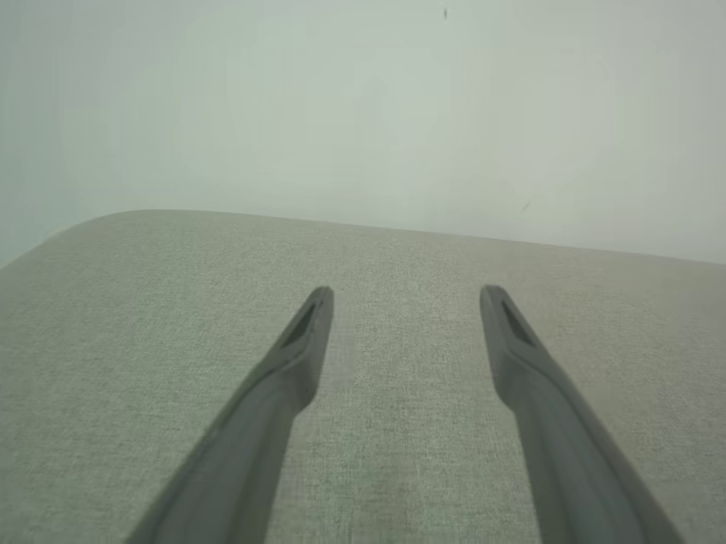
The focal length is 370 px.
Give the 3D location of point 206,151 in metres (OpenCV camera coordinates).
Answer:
(-0.230, -0.180, 0.577)

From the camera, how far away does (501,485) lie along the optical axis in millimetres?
177

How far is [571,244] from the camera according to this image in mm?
621

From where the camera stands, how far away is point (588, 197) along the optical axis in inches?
22.81

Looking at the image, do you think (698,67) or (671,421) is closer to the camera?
(671,421)

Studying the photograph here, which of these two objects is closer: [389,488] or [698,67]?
[389,488]

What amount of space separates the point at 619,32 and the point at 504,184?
251mm

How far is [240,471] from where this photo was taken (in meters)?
0.063

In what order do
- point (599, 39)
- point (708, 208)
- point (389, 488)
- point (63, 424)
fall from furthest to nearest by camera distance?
point (708, 208), point (599, 39), point (63, 424), point (389, 488)

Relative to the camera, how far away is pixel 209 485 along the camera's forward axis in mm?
60

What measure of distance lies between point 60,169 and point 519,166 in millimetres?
710

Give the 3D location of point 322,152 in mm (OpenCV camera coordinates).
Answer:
(-59, -180, 569)

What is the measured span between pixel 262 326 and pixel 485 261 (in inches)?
9.23

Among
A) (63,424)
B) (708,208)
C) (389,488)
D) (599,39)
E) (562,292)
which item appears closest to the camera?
(389,488)

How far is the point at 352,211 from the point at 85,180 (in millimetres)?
415

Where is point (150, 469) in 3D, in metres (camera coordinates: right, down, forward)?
(-0.105, 0.098, 0.184)

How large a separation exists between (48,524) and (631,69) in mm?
740

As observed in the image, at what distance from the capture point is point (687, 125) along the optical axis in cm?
51.6

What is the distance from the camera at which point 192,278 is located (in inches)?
12.64

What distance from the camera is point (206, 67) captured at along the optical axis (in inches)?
20.57

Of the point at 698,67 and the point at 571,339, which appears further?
the point at 698,67

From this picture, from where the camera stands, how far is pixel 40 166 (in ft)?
1.959

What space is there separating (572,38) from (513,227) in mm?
282
